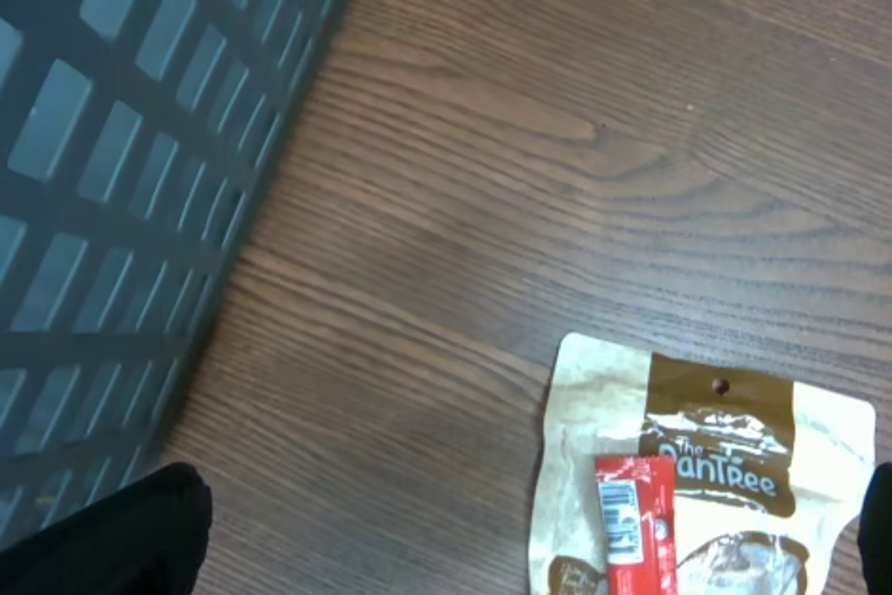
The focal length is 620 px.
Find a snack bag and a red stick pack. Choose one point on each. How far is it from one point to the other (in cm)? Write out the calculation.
Snack bag: at (764, 438), depth ≈ 27.7 cm
Red stick pack: at (633, 476), depth ≈ 26.1 cm
Gap across the image ≈ 6.3 cm
Depth gap = 27.7 − 26.1 = 1.6 cm
Total distance = √(gap across the image² + depth gap²) = √(6.3² + 1.6²) = 6.5 cm
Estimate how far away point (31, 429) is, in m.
0.175
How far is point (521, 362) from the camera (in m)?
0.295
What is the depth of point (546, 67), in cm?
31.4
